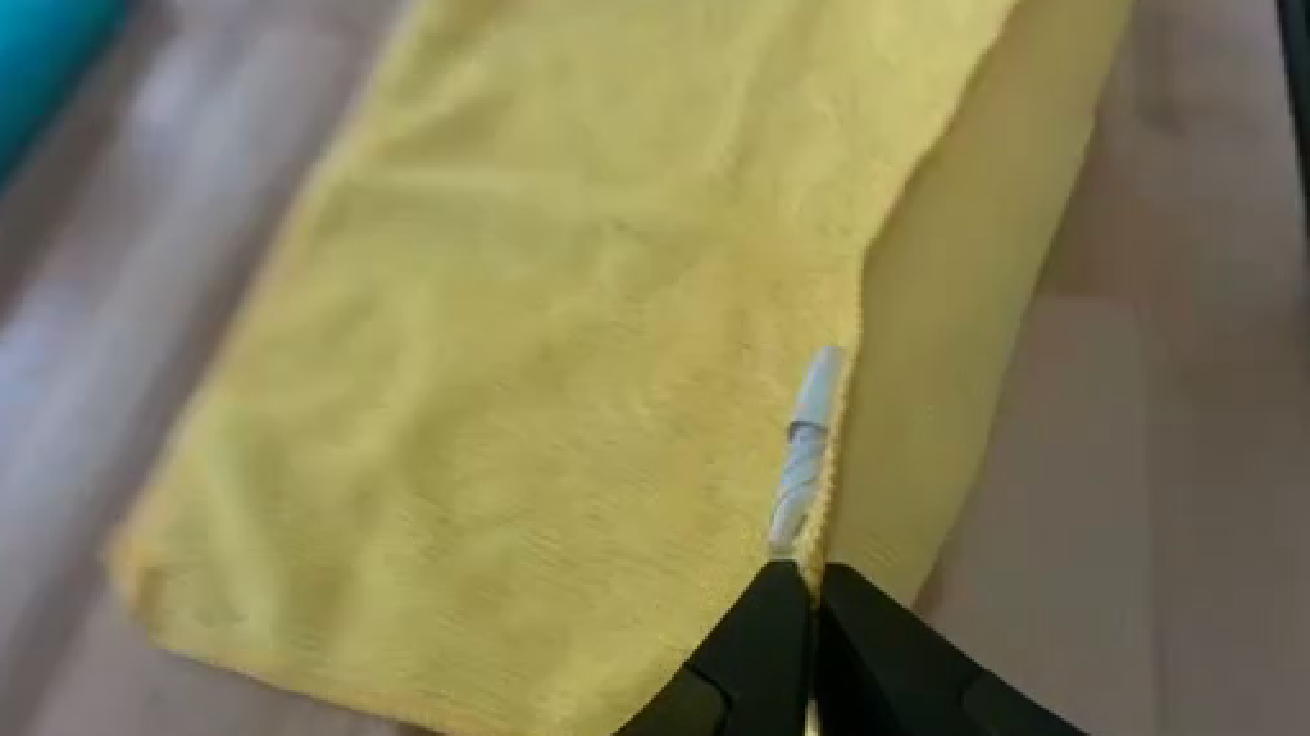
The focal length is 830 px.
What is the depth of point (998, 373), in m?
0.233
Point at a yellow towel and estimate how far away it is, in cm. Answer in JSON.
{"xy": [442, 534], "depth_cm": 21.4}
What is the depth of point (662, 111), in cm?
26.6
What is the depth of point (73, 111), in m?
0.277
